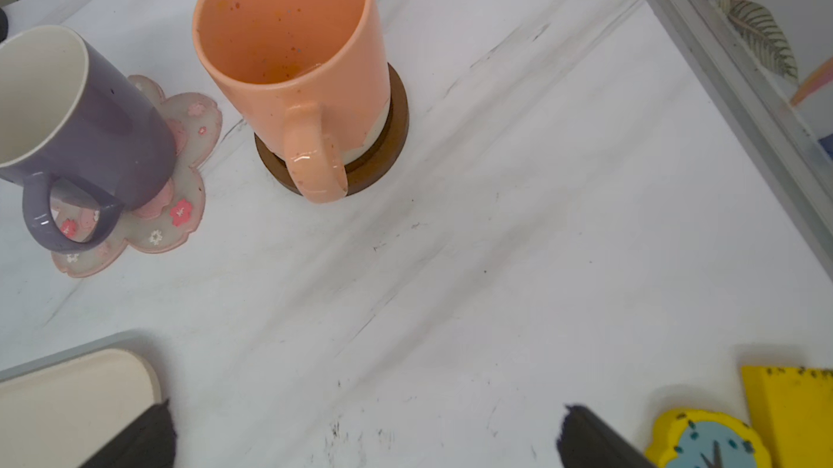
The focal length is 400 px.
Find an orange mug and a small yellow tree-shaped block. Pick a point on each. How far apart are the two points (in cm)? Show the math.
Orange mug: pixel (287, 32), depth ~ 24.6 cm
Small yellow tree-shaped block: pixel (710, 453), depth ~ 17.2 cm
Difference in the image plane ~ 28.4 cm
Depth difference = 24.6 - 17.2 = 7.4 cm
Total distance = sqrt(difference in the image plane**2 + depth difference**2) = sqrt(28.4**2 + 7.4**2) = 29.3 cm
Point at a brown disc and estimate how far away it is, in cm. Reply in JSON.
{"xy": [373, 164], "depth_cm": 25.4}
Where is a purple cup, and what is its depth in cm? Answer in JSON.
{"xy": [47, 107], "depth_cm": 26.0}
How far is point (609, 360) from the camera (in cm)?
20.4
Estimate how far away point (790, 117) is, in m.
0.272
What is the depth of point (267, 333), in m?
0.241
